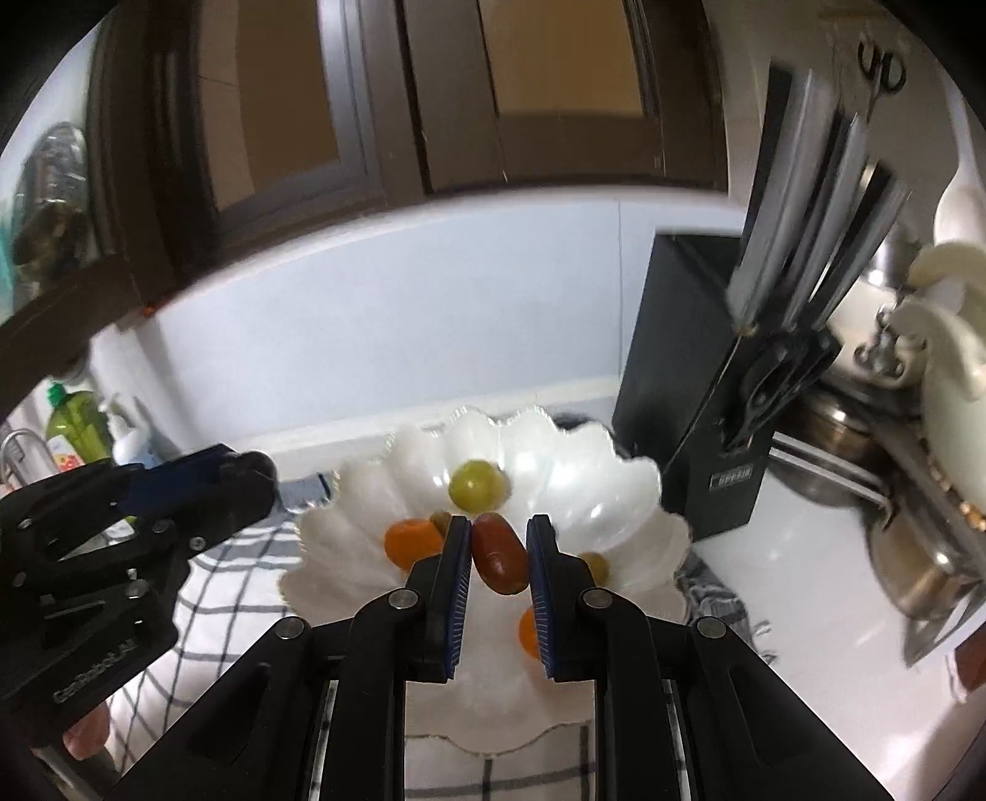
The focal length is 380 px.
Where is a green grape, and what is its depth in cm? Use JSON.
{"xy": [475, 485], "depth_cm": 31.3}
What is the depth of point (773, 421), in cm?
23.0
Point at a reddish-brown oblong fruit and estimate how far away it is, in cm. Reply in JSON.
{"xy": [501, 553], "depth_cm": 11.4}
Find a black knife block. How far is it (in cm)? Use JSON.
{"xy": [709, 395], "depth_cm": 19.8}
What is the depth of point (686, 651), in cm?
6.4
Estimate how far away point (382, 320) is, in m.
0.340
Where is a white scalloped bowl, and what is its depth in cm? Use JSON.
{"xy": [580, 475], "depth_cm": 31.5}
